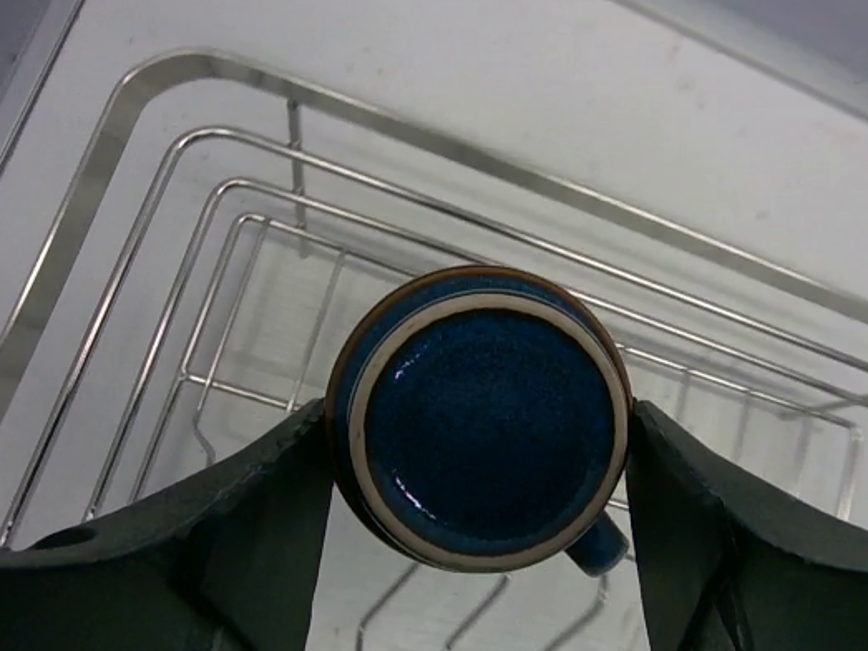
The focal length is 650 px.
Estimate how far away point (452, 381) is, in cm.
12.0
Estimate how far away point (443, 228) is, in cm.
28.4
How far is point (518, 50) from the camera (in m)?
0.300
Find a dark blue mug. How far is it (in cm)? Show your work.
Pixel: (480, 417)
Edges: (476, 572), (480, 266)
Size in the image = sqrt((480 - 476)**2 + (572 - 266)**2) = 306 px
True size ~ 5.8 cm
Distance from the camera = focal length * true size / size in the image = 650 * 5.8 / 306 = 12.3 cm
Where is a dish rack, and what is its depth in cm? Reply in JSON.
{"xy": [206, 185], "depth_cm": 26.4}
